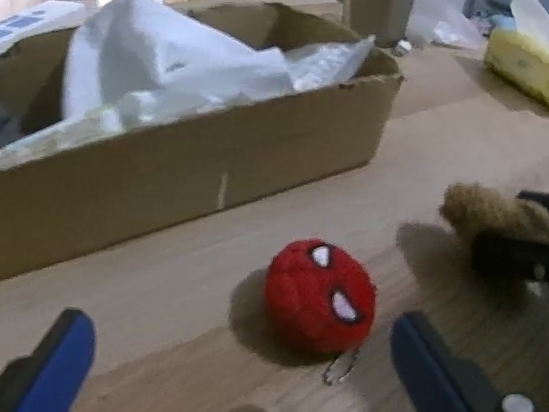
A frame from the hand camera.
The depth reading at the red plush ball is 154 mm.
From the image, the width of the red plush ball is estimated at 49 mm.
